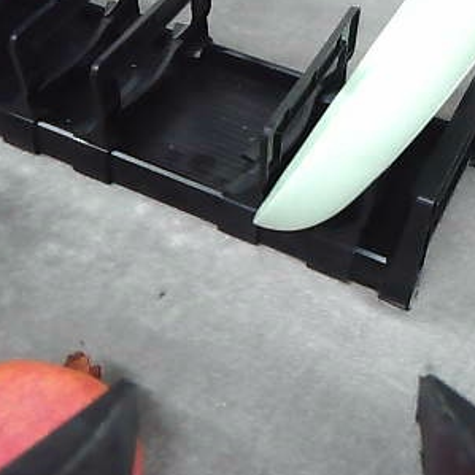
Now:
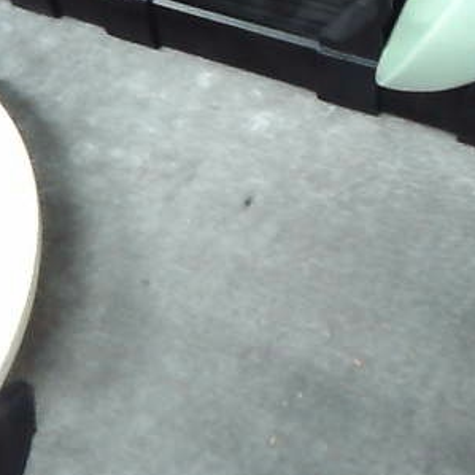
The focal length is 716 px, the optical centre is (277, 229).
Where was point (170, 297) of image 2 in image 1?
[99, 354]
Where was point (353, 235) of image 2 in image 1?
[231, 322]
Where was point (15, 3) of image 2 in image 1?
[5, 140]
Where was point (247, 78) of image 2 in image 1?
[170, 211]
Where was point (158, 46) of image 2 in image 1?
[109, 183]
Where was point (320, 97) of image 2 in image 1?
[219, 229]
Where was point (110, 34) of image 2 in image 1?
[75, 170]
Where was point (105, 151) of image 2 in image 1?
[62, 251]
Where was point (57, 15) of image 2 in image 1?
[37, 152]
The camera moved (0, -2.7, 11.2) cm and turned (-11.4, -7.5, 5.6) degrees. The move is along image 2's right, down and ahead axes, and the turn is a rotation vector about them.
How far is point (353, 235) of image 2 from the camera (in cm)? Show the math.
Same point in image 1: (231, 322)
Lens distortion: small
Corrected for the turn = (231, 322) rotated by (11.4, 7.5, -5.6) degrees = (327, 178)
Shift in y = 178 - 235 = -57 px
Pixels from centre = 178 - 229 = -51 px
Depth = (focal length · move down - pixels from centre · move ahead) / shift = (716 · (-2.7) - (-51) · 11.2) / (-57) = (-1933.2 - (-571.2)) / (-57) = -1362 / (-57) = 23.9 cm
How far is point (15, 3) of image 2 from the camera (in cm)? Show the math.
Same point in image 1: (5, 140)
Lens distortion: small
Corrected for the turn = (5, 140) rotated by (11.4, 7.5, -5.6) degrees = (85, 20)
Shift in x = 85 - 15 = 70 px
Pixels from centre = 85 - 277 = -192 px
Depth = (focal length · move right - pixels from centre · move ahead) / shift = (716 · 0 - (-192) · 11.2) / 70 = (0 - (-2150.4)) / 70 = 2150.4 / 70 = 30.7 cm
